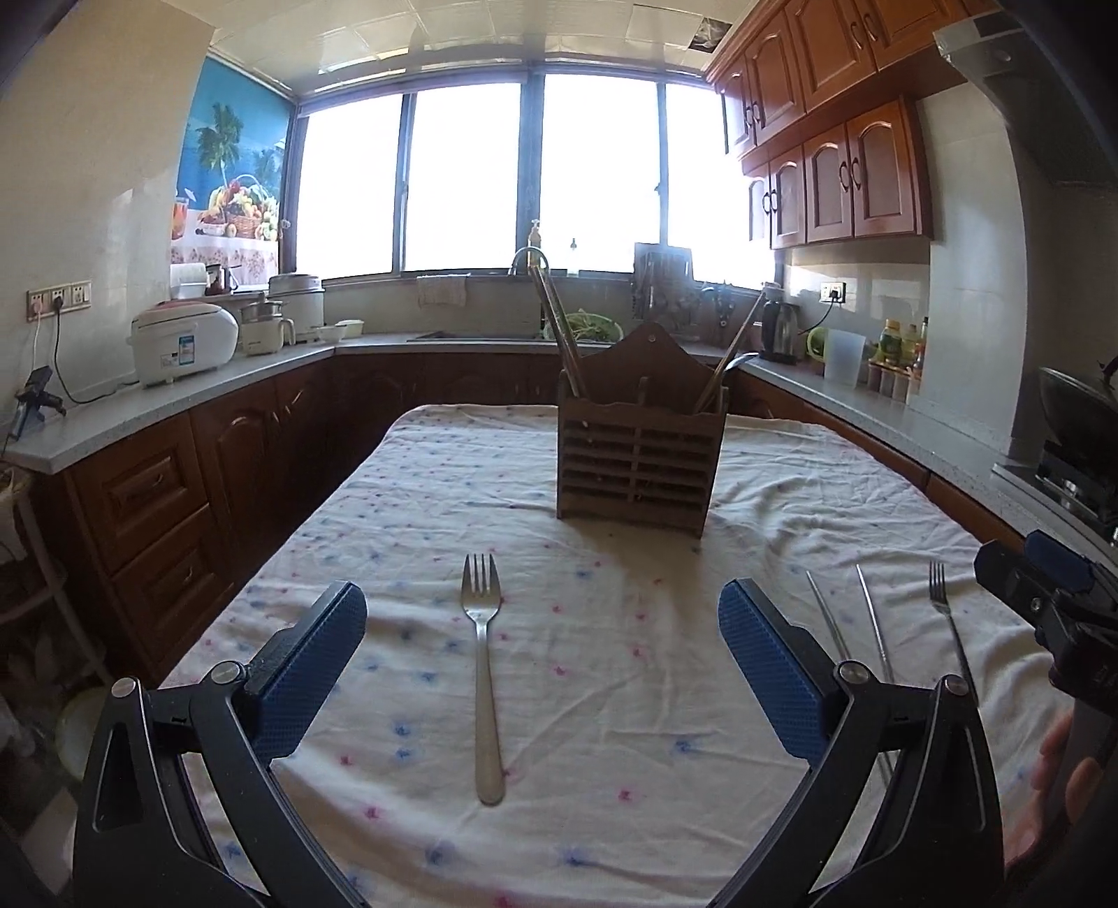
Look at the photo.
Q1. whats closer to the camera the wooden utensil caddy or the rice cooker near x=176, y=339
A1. The wooden utensil caddy.

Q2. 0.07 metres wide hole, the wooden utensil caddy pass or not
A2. No.

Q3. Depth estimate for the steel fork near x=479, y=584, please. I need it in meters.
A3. 0.303 metres.

